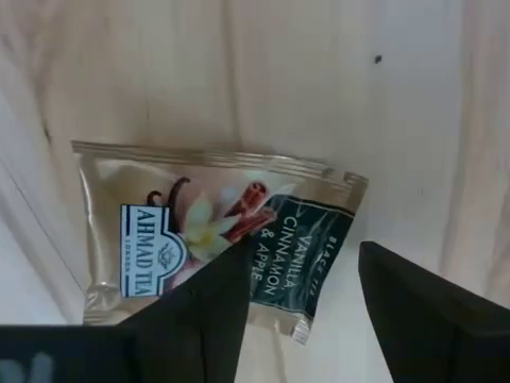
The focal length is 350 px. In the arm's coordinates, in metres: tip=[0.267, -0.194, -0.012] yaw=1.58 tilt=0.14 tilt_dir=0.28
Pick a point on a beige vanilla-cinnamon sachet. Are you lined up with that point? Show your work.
Beige vanilla-cinnamon sachet: at (209, 239)
Going straight down, the gripper lands at: (305, 250)
Gap right in the picture ≈ -0.027 m
Gap up in the picture ≈ 0.012 m
Picture right, in the arm's axes = (cos(yaw), sin(yaw)) = (cos(1.58), sin(1.58)) = (-0.009, 1.000)
Picture up, in the arm's axes = (-sin(yaw), cos(yaw)) = (-1.000, -0.009)
Move = gap right * picture right + gap up * picture up = -0.027 * (-0.009, 1.000) + 0.012 * (-1.000, -0.009) = (-0.012, -0.027) m
Goal = tip + move = (0.267, -0.194) + (-0.012, -0.027) = (0.255, -0.221) m
Distance to move = sqrt((-0.012)^2 + (-0.027)^2) = 0.030 m
Lined up (within 0.02 m)? 0.030 >= 0.02, so no
